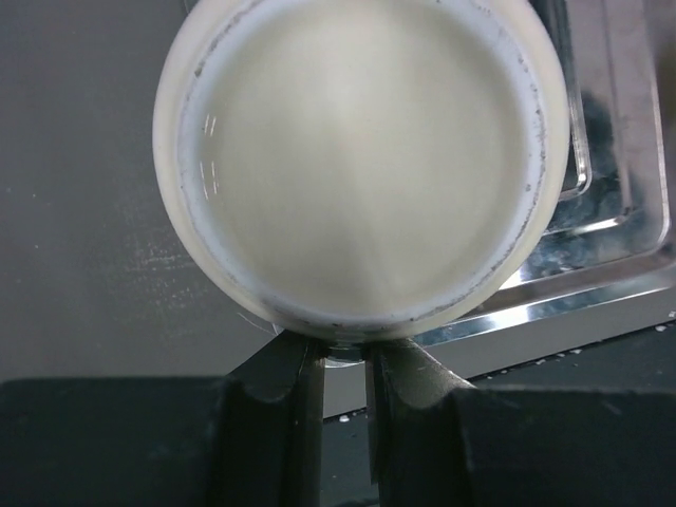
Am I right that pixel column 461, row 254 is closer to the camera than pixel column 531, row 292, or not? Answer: Yes
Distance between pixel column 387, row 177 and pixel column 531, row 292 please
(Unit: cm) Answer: 19.7 cm
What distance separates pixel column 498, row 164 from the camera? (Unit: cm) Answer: 7.8 cm
